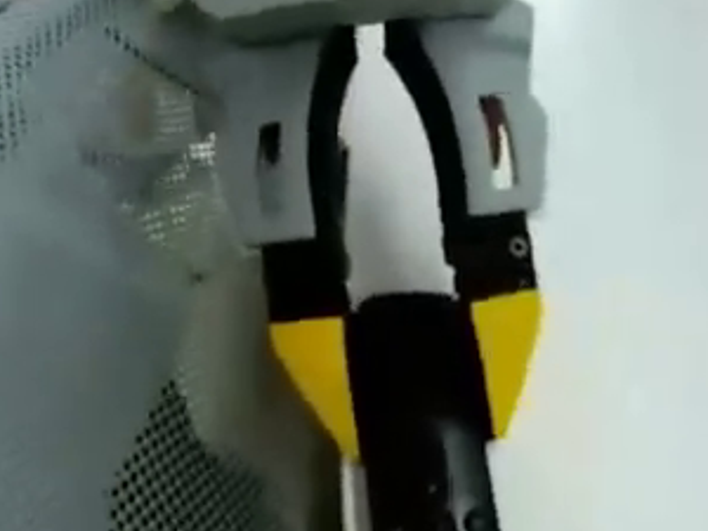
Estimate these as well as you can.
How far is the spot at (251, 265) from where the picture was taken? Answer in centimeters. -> It's about 21.2 cm away.
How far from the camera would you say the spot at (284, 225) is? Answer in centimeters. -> Roughly 13.6 cm from the viewpoint.
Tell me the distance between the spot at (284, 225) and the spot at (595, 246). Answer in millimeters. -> It's about 139 mm.
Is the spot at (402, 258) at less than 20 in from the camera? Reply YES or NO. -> YES
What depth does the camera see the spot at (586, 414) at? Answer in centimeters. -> It's 15.1 cm away.
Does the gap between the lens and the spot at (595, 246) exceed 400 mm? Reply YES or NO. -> NO
